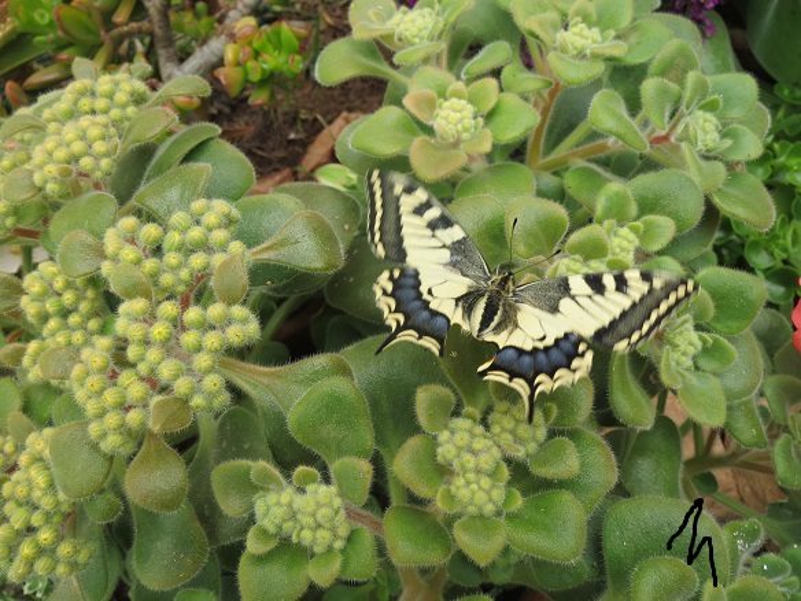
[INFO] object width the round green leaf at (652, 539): 26 millimeters.
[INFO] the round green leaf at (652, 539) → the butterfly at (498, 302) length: 63 millimeters.
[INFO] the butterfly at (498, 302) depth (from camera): 258 millimeters.
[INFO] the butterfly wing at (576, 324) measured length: 49 millimeters.
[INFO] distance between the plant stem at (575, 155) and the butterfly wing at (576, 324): 83 millimeters.
